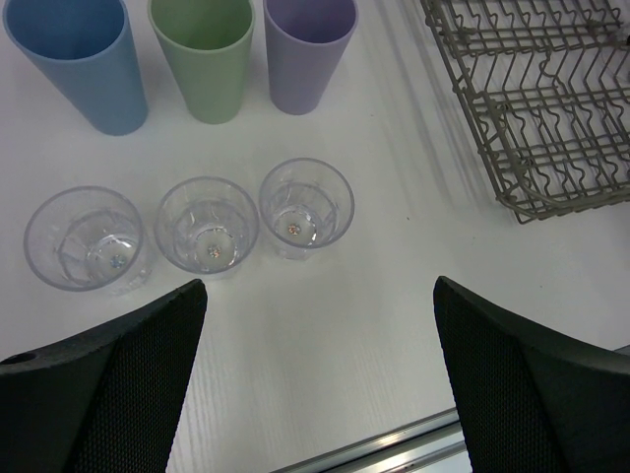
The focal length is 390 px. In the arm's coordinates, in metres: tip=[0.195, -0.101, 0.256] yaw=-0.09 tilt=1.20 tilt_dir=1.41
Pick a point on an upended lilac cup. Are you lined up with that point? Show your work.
Upended lilac cup: pixel (309, 32)
Where the gripper would land if lowered straight down: (272, 332)
Offset right in the image ≈ 0.023 m
Offset up in the image ≈ 0.305 m
Image right, in the arm's axes = (cos(yaw), sin(yaw)) = (cos(-0.09), sin(-0.09)) = (0.996, -0.090)
Image up, in the arm's axes = (-sin(yaw), cos(yaw)) = (0.090, 0.996)
Move = offset right × image right + offset up × image up = 0.023 × (0.996, -0.090) + 0.305 × (0.090, 0.996) = (0.050, 0.302) m
New position = tip + move = (0.195, -0.101) + (0.050, 0.302) = (0.245, 0.201) m
Length of the move = √(0.050² + 0.302²) = 0.306 m
Lined up (within 0.02 m)? 0.306 ≥ 0.02, so no
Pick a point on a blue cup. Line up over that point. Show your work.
Blue cup: pixel (77, 41)
Where the gripper would land if lowered straight down: (272, 332)
Offset right in the image ≈ -0.195 m
Offset up in the image ≈ 0.254 m
Image right, in the arm's axes = (cos(yaw), sin(yaw)) = (cos(-0.09), sin(-0.09)) = (0.996, -0.090)
Image up, in the arm's axes = (-sin(yaw), cos(yaw)) = (0.090, 0.996)
Move = offset right × image right + offset up × image up = -0.195 × (0.996, -0.090) + 0.254 × (0.090, 0.996) = (-0.171, 0.271) m
New position = tip + move = (0.195, -0.101) + (-0.171, 0.271) = (0.024, 0.170) m
Length of the move = √((-0.171)² + 0.271²) = 0.320 m
Lined up before moving (within 0.02 m)? 0.320 ≥ 0.02, so no
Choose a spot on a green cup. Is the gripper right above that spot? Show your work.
Green cup: pixel (204, 34)
Where the gripper would land if lowered straight down: (272, 332)
Offset right in the image ≈ -0.084 m
Offset up in the image ≈ 0.283 m
Image right, in the arm's axes = (cos(yaw), sin(yaw)) = (cos(-0.09), sin(-0.09)) = (0.996, -0.090)
Image up, in the arm's axes = (-sin(yaw), cos(yaw)) = (0.090, 0.996)
Move = offset right × image right + offset up × image up = -0.084 × (0.996, -0.090) + 0.283 × (0.090, 0.996) = (-0.058, 0.289) m
New position = tip + move = (0.195, -0.101) + (-0.058, 0.289) = (0.137, 0.188) m
Length of the move = √((-0.058)² + 0.289²) = 0.295 m
Lined up (within 0.02 m)? 0.295 ≥ 0.02, so no
